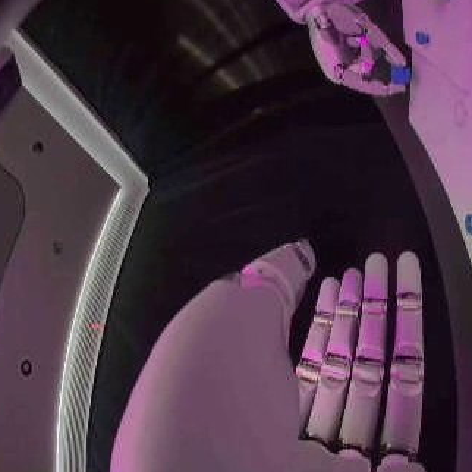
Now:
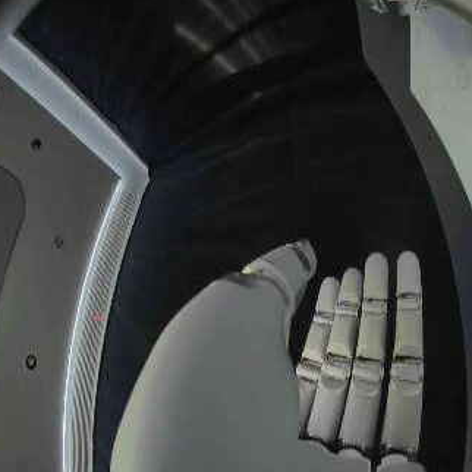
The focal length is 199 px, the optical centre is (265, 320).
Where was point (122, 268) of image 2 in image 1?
[120, 277]
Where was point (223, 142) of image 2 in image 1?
[223, 157]
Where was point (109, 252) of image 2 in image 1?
[107, 261]
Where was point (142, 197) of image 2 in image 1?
[141, 207]
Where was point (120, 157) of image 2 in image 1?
[120, 166]
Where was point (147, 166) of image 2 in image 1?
[146, 176]
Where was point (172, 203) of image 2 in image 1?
[171, 214]
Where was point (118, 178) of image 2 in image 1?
[117, 186]
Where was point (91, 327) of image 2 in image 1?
[87, 335]
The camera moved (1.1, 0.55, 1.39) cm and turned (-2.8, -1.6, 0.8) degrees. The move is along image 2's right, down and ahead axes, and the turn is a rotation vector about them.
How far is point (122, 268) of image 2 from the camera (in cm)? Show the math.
In image 1: (120, 277)
Lens distortion: too large to triangulate
Depth ≈ 110.5 cm
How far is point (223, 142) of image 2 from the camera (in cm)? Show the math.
In image 1: (223, 157)
Lens distortion: too large to triangulate
Depth ≈ 89.3 cm
